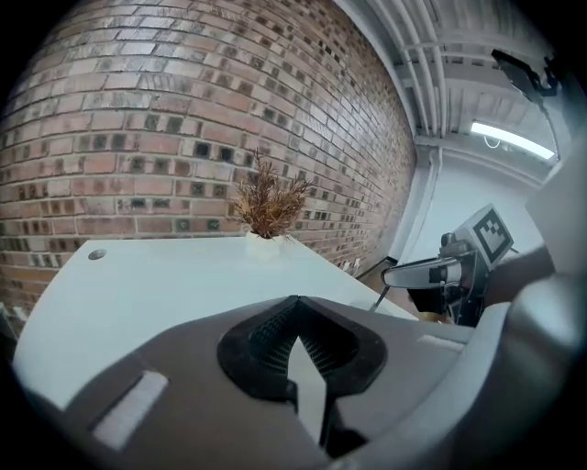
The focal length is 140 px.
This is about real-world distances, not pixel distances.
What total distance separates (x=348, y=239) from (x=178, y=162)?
1.166m

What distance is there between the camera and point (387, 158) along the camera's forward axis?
3.696ft

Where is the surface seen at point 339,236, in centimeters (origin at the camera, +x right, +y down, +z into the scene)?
(33.6, 3.6, 101.3)

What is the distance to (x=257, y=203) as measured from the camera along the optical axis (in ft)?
1.048

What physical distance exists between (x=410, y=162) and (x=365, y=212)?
178.3cm

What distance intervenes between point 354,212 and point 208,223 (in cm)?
97.5

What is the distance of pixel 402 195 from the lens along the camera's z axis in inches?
77.44

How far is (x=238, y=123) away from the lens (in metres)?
0.361

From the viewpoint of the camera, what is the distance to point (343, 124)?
24.77 inches

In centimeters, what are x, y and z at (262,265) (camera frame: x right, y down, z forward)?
(-9.1, 9.7, 38.0)

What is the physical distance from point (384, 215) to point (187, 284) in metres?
1.955

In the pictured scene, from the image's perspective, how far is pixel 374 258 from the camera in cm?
201.0

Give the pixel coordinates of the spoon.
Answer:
(378, 297)

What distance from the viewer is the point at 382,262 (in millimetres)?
2631

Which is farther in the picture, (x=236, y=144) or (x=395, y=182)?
(x=395, y=182)

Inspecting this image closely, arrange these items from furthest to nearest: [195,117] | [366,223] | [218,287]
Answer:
[366,223] > [195,117] > [218,287]

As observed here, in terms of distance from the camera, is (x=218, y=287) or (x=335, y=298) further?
(x=335, y=298)

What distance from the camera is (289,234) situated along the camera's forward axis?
26.93 inches
